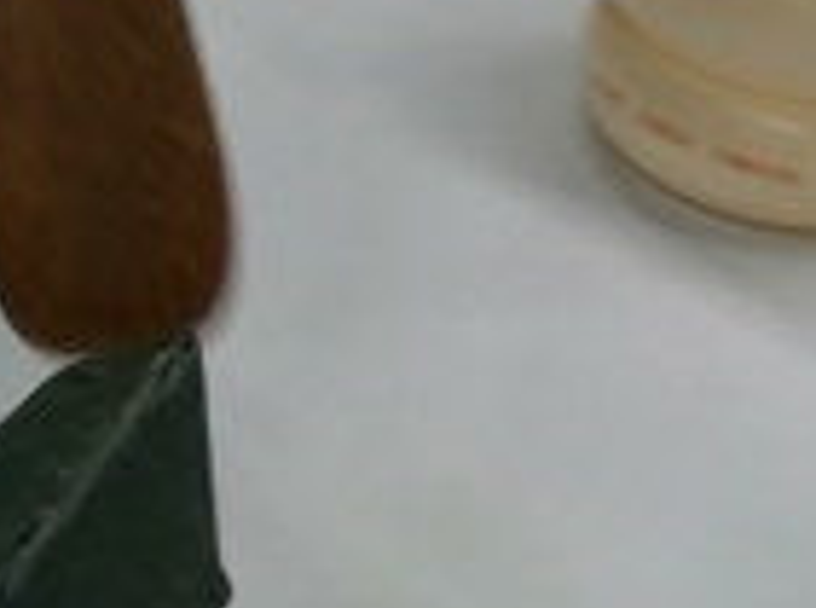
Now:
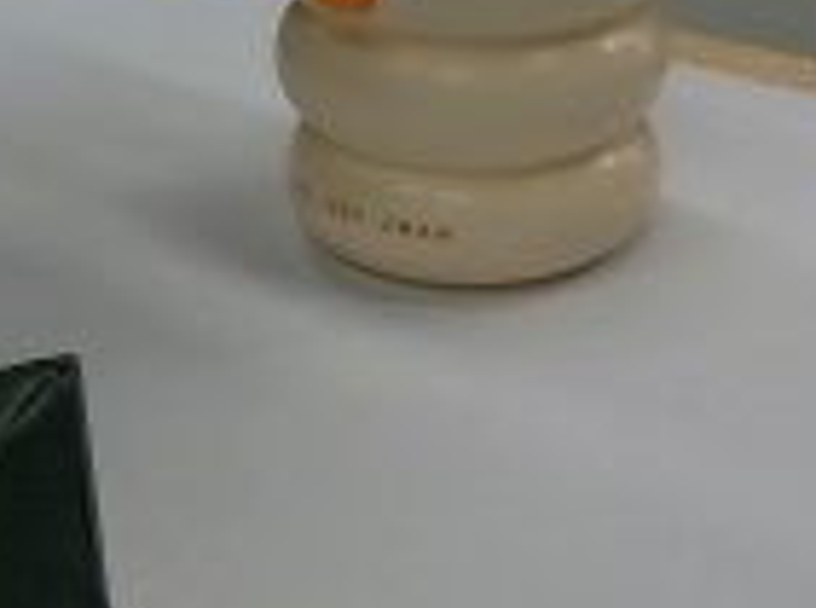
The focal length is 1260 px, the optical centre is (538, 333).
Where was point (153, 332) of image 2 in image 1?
[430, 258]
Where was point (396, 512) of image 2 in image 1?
[752, 550]
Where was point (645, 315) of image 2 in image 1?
out of view
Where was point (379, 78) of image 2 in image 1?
out of view
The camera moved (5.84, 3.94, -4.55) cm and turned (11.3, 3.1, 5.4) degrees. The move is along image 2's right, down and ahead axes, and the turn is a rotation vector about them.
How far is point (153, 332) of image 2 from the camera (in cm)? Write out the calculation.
Match in image 1: (430, 258)
Lens distortion: small
Without the rotation = (430, 258) rotated by (-11.3, -3.1, -5.4) degrees = (365, 522)
Shift in x = 365 - 153 = 212 px
Pixels from centre = 365 - 538 = -173 px
Depth = (focal length × move right - pixels from centre × move ahead) / shift = (1260 × 5.84 - (-173) × (-4.55)) / 212 = (7358.4 - 787.15) / 212 = 6571.25 / 212 = 31.0 cm
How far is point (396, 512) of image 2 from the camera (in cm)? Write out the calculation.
Match in image 1: (752, 550)
Lens distortion: small
Without the rotation = (752, 550) rotated by (-11.3, -3.1, -5.4) degrees = (724, 796)
Shift in x = 724 - 396 = 328 px
Pixels from centre = 724 - 538 = 186 px
Depth = (focal length × move right - pixels from centre × move ahead) / shift = (1260 × 5.84 - 186 × (-4.55)) / 328 = (7358.4 - (-846.3)) / 328 = 8204.7 / 328 = 25.0 cm
